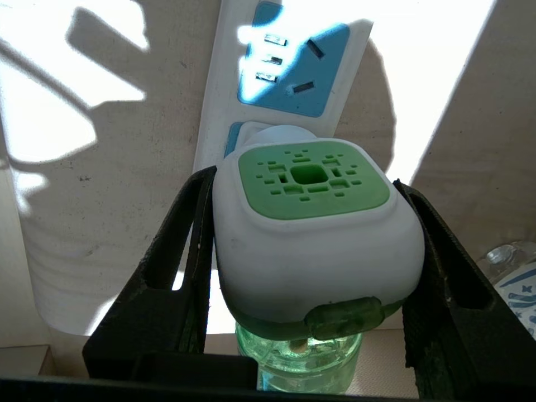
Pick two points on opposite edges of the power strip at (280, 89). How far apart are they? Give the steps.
True size ≈ 6.5 cm
Endpoints: (207, 77), (346, 101)
Size in pixels = √((346 - 207)² + (101 - 77)²) = 141 px
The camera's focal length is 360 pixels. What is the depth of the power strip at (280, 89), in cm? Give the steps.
Distance = focal length · true size / size in pixels = 360 · 6.5 / 141 = 16.6 cm
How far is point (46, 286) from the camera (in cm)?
20.9
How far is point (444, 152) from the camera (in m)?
0.203
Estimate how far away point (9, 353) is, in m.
1.282
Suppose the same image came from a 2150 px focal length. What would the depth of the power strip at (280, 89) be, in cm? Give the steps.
Distance = focal length · true size / size in pixels = 2150 · 6.5 / 141 = 99.1 cm
